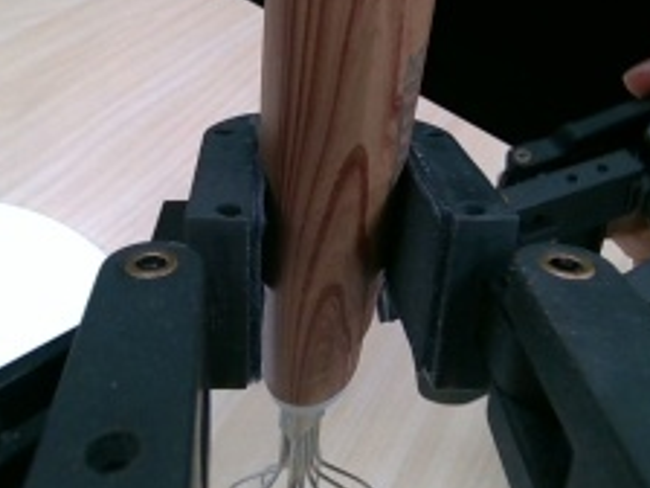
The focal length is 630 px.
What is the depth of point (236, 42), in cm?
51.0
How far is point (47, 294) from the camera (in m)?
0.314
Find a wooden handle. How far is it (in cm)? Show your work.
Position in the image: (349, 82)
Edges: (262, 104), (412, 117)
Apparent size = sqrt((412 - 262)**2 + (117 - 104)**2) = 151 px
True size ~ 2.1 cm
Distance from the camera = focal length * true size / apparent size = 630 * 2.1 / 151 = 8.8 cm
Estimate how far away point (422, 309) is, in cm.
8.7
